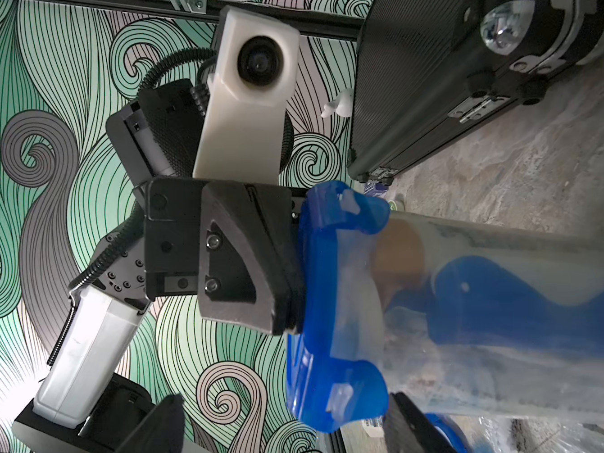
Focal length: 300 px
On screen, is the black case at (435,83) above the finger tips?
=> Yes
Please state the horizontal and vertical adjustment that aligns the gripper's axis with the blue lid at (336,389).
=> Right by 18 millimeters, then up by 5 millimeters
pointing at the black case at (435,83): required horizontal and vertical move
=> Right by 106 millimeters, then up by 83 millimeters
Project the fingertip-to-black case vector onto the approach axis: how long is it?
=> 167 millimeters
